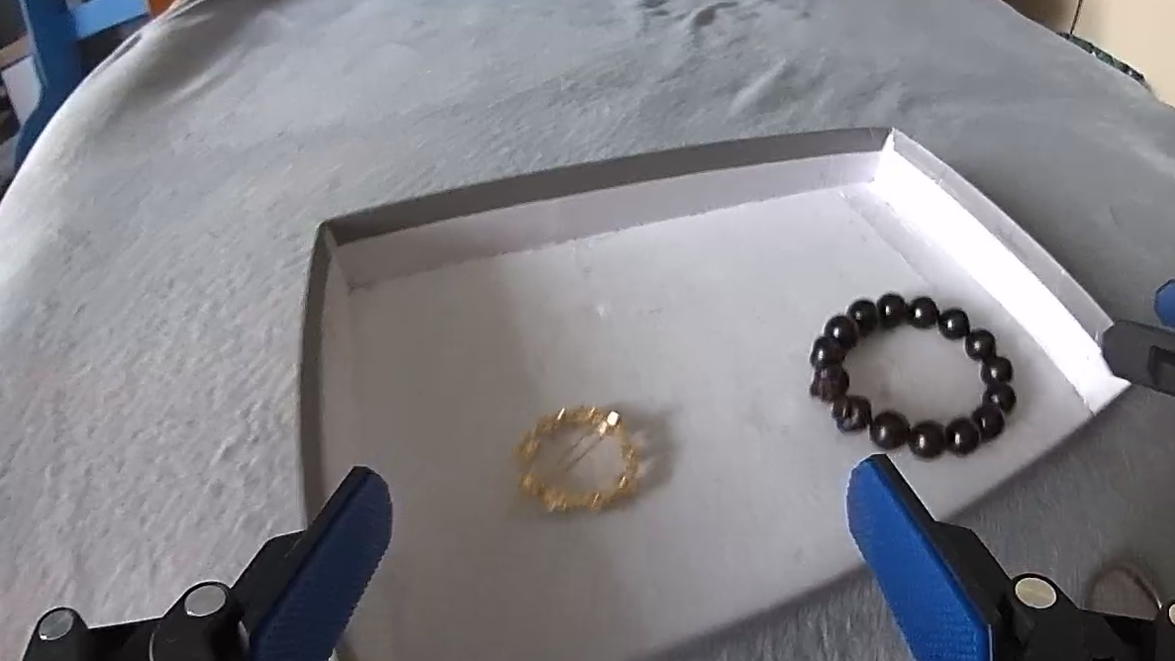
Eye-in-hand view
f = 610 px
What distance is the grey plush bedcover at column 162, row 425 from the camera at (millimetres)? 185
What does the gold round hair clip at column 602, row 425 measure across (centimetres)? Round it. 4
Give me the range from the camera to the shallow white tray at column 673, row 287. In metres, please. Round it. 0.25
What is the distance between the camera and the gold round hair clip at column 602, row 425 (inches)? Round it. 8
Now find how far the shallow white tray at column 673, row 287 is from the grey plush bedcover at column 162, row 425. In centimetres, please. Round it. 22
